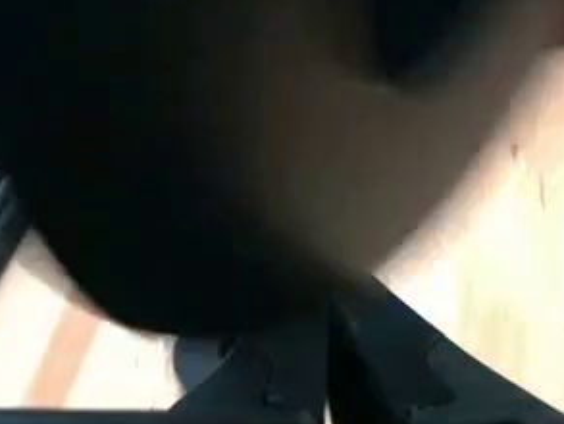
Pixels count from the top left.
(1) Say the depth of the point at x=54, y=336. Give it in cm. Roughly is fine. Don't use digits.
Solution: thirty-four centimetres
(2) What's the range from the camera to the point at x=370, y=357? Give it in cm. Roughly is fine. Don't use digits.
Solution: seven centimetres
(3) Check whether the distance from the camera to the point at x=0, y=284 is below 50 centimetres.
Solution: yep
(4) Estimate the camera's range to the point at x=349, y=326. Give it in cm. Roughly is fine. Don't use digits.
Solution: eight centimetres
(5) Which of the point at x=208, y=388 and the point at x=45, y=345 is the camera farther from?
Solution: the point at x=45, y=345
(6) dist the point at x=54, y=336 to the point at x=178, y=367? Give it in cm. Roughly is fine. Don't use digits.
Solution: ten centimetres
